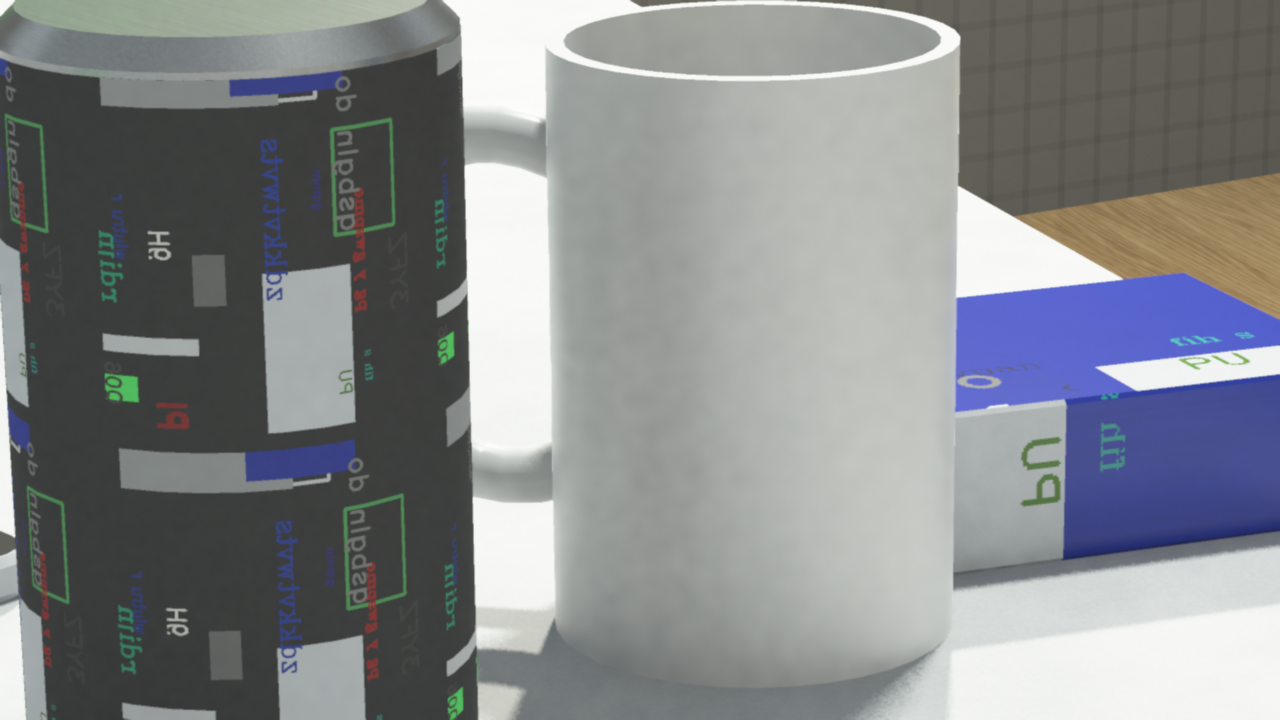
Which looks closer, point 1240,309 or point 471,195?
point 1240,309

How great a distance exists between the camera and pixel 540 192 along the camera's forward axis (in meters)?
0.930

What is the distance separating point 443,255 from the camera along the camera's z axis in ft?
1.683

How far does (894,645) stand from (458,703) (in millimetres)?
98

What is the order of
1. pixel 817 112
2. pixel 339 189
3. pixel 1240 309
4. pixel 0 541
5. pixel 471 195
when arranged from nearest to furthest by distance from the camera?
pixel 339 189 → pixel 817 112 → pixel 0 541 → pixel 1240 309 → pixel 471 195

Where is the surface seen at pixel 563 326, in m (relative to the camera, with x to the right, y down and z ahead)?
(-0.012, -0.005, 0.601)

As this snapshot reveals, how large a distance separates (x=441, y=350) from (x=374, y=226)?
0.024m

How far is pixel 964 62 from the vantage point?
450.0 centimetres

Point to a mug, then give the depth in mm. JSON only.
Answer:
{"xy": [744, 337], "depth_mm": 580}

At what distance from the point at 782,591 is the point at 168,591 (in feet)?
0.401

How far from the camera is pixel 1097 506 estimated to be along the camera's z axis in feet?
2.142

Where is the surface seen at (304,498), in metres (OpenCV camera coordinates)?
(-0.046, 0.019, 0.504)

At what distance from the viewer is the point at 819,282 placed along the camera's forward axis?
579 mm

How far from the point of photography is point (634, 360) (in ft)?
1.927

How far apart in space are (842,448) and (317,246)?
123 millimetres

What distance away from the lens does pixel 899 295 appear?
0.587m

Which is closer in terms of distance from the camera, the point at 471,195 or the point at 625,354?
the point at 625,354

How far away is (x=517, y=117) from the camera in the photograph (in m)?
0.609
